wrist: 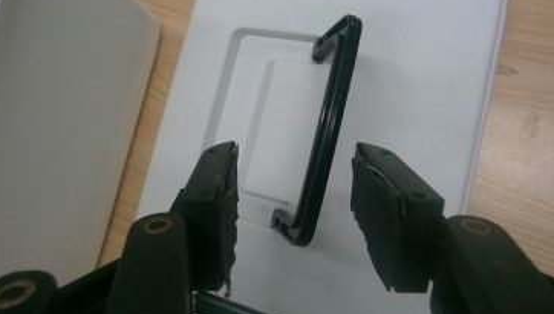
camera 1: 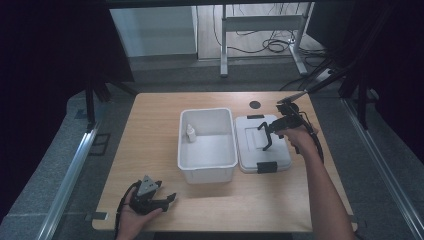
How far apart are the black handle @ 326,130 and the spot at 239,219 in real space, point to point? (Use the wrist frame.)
Somewhere around 7.8 cm.
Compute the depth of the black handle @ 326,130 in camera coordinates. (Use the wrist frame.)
Roughly 14.0 cm.
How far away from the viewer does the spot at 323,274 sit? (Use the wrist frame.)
I'd say 17.3 cm.
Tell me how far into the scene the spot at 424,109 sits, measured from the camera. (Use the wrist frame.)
Its depth is about 16.9 cm.
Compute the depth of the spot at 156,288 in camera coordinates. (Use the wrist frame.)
Maybe 5.6 cm.
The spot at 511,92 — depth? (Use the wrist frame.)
It's roughly 18.5 cm from the lens.
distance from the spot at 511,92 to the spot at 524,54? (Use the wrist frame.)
Looks like 2.2 cm.
